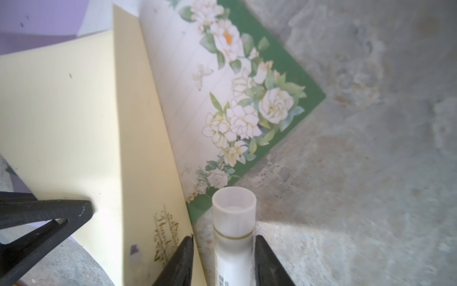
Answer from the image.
Measured sideways from the fingers, the position of the white glue stick is 1.0 centimeters to the right.
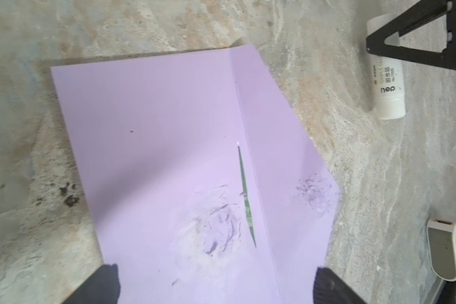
Measured sideways from the fingers, the position of the white glue stick is 18.1 centimeters to the right.
